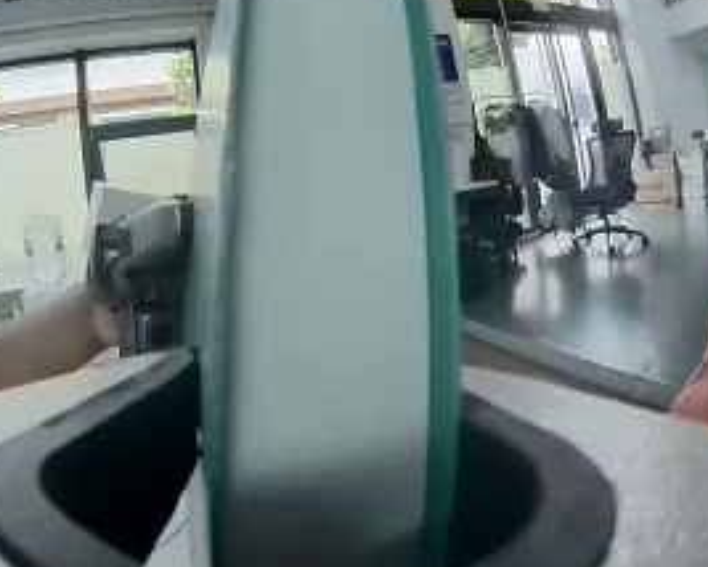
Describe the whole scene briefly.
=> A pale object with green edges fills the middle of the view, close to the camera and between the dark gripper parts. Behind it is a bright room with large windows, a shiny grey floor and some furniture and clothing on the right. Part of a person's arm is visible on the left.
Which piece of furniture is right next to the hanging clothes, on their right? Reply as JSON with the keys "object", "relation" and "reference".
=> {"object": "office chair", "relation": "next to", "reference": "hanging clothes"}
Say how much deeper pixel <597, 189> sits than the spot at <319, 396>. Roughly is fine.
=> How much farther pixel <597, 189> is than the spot at <319, 396> from the camera: 366 cm.
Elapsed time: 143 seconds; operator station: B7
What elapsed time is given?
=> 143 seconds
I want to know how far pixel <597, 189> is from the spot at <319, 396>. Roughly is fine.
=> distance from pixel <597, 189> to the spot at <319, 396> is roughly 449 cm
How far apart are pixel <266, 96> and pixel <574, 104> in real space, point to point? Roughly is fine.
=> The actual distance between pixel <266, 96> and pixel <574, 104> is close to 586 cm.
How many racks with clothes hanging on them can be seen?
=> One rack
